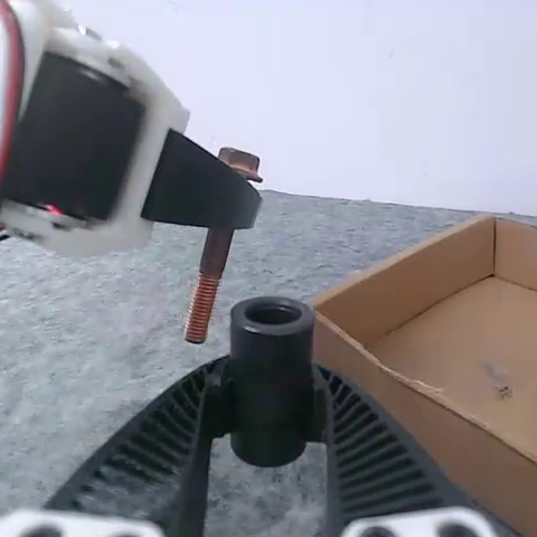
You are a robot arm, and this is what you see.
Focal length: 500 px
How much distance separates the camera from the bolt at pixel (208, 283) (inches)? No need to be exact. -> It's roughly 7in from the lens.
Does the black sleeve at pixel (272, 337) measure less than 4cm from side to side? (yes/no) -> yes
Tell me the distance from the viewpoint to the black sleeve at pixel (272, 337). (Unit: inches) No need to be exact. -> Depth: 4in.
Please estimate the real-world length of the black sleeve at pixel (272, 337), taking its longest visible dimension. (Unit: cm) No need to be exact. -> About 4cm, I think.
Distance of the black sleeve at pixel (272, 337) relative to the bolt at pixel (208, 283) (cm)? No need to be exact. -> Looks like 9cm.
